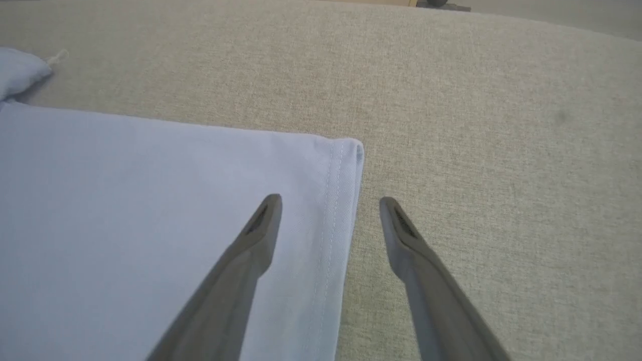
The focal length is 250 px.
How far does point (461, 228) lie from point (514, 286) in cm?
4.2

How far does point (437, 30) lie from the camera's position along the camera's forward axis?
0.697 feet

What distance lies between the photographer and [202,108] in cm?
19.1

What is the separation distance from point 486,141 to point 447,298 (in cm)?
14.3

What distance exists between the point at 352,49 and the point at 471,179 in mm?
138

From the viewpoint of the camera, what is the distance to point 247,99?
0.191m

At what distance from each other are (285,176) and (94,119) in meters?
0.166

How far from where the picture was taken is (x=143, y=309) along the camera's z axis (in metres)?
0.141

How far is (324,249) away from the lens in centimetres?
14.8

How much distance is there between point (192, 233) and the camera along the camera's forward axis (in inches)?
6.03

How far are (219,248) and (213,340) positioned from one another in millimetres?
102

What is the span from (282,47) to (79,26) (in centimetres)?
23.1

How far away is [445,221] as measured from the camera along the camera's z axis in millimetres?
150

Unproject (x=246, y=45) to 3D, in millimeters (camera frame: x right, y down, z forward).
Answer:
(-66, -117, 215)

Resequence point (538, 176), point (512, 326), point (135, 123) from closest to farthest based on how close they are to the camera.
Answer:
1. point (512, 326)
2. point (538, 176)
3. point (135, 123)

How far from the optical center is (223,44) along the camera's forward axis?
0.714ft

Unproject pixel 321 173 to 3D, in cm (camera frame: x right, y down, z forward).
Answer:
(0.1, -0.3, 15.8)

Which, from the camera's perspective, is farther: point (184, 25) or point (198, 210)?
point (184, 25)

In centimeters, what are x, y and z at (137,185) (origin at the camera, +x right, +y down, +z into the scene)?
(-12.6, 0.5, 16.6)

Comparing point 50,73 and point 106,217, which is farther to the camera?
point 50,73

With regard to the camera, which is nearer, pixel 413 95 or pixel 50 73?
pixel 413 95

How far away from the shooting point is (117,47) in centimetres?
22.7

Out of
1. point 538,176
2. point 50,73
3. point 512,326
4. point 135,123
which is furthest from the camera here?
point 50,73
